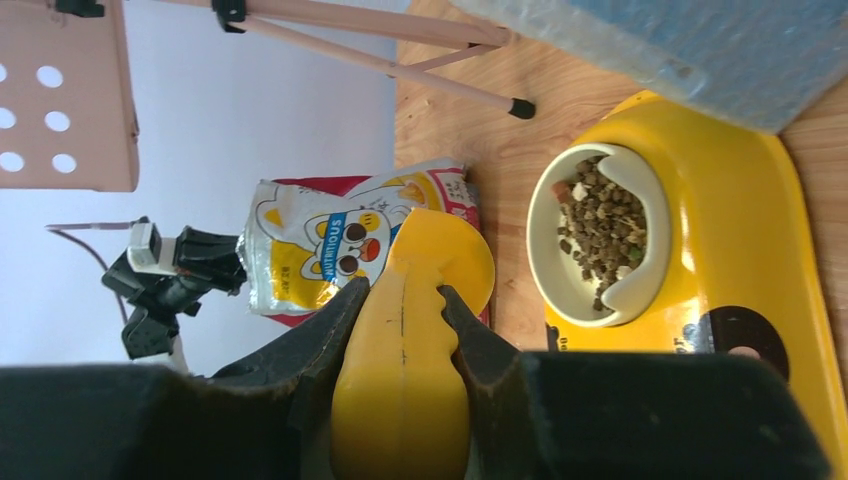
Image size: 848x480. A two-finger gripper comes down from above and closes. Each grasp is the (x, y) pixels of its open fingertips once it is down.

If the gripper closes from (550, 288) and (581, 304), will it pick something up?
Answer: No

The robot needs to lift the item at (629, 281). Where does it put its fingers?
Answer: [[593, 301], [593, 339]]

